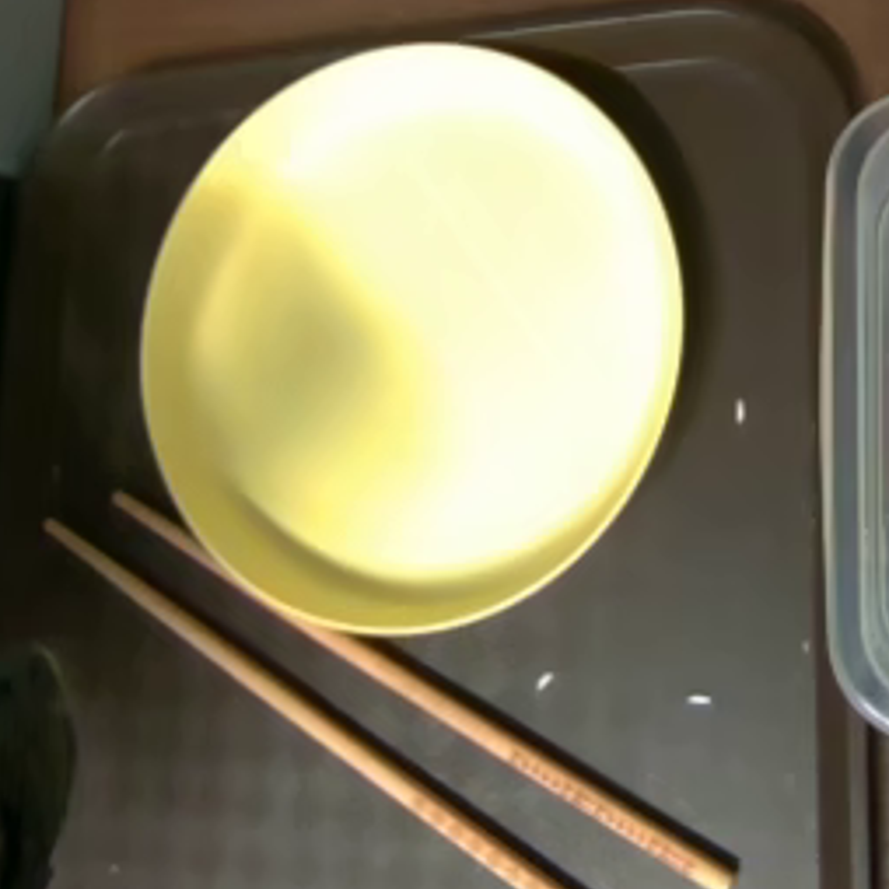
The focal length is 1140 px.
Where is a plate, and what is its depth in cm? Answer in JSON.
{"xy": [411, 306], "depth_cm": 37.5}
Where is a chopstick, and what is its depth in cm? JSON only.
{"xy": [411, 792], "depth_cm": 34.9}
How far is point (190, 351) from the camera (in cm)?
38.7
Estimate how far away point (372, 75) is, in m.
0.377
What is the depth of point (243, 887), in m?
0.362
